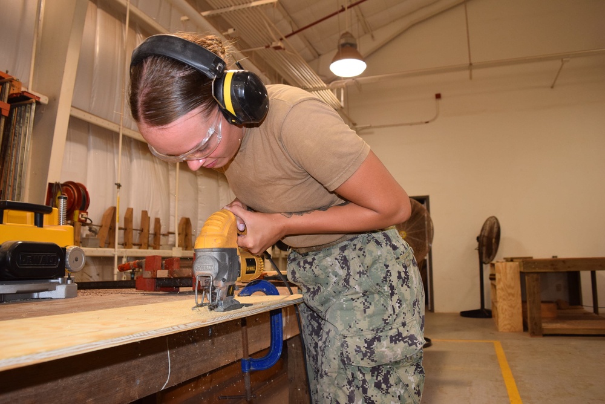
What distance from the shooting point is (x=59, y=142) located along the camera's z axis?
2971mm

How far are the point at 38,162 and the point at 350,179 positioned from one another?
2.80 metres

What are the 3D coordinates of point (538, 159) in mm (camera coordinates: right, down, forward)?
(4101, -740, 7203)

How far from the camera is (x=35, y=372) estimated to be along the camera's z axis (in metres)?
0.75

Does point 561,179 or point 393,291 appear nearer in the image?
point 393,291

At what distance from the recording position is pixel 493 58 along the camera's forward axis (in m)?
7.53

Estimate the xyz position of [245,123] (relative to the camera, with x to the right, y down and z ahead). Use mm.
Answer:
(-149, -205, 1084)

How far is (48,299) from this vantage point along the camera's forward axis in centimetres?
151

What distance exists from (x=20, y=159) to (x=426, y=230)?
11.3ft

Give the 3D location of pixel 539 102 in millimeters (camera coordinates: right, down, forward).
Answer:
(4191, -1757, 7324)

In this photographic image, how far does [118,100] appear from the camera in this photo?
13.6 ft

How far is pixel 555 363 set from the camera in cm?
358

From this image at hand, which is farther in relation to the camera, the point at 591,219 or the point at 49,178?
the point at 591,219

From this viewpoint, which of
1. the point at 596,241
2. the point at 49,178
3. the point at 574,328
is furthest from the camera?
the point at 596,241

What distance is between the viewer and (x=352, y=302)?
4.00 ft

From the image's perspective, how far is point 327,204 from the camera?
4.16 ft

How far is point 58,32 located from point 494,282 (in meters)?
5.87

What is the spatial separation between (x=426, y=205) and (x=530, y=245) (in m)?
1.85

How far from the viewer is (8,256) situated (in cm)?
130

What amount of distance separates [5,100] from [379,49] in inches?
272

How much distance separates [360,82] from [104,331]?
6748 millimetres

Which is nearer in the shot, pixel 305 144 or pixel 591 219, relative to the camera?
pixel 305 144

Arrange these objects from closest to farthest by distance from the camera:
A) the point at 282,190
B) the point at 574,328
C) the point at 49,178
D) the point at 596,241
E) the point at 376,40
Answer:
the point at 282,190 < the point at 49,178 < the point at 574,328 < the point at 596,241 < the point at 376,40
